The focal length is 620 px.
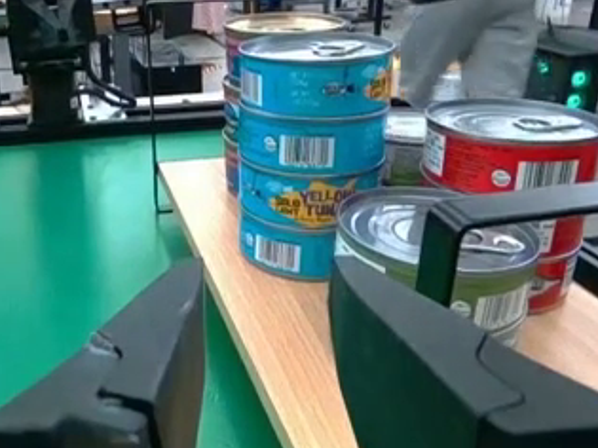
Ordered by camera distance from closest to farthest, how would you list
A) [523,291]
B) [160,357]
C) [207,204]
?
[160,357], [523,291], [207,204]

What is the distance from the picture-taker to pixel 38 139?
73.6cm

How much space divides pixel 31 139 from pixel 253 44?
1.620 feet

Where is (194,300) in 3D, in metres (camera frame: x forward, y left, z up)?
(0.088, 0.015, -0.011)

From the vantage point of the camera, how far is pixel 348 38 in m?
0.365

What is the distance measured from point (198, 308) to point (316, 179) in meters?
0.253

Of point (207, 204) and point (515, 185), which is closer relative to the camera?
point (515, 185)

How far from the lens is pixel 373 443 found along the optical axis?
0.090m

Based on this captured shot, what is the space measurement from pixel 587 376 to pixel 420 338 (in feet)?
0.834

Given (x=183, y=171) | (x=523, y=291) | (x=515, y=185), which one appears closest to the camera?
(x=523, y=291)

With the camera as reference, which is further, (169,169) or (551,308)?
(169,169)

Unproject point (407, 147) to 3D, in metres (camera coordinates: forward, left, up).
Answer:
(0.398, -0.065, 0.048)

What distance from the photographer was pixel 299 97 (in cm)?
31.9

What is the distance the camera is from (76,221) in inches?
21.36

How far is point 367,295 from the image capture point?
0.302 feet

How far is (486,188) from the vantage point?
318 millimetres

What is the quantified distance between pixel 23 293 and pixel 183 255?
0.414 ft

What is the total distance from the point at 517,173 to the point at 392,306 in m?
0.240

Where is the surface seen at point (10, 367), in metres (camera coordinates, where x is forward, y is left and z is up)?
(0.351, 0.170, -0.085)

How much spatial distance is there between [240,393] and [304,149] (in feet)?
0.446

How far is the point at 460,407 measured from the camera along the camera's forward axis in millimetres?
66

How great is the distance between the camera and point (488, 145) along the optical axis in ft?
1.015

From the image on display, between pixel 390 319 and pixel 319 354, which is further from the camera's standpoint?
pixel 319 354
